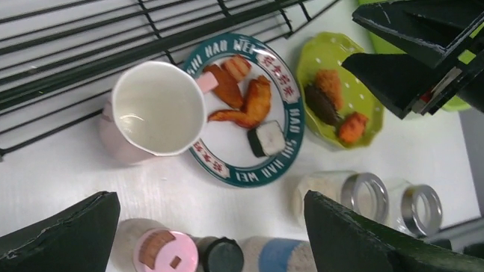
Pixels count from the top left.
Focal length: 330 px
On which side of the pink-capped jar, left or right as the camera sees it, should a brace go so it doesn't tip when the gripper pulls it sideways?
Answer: Right
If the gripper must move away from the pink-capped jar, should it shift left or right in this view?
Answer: Right
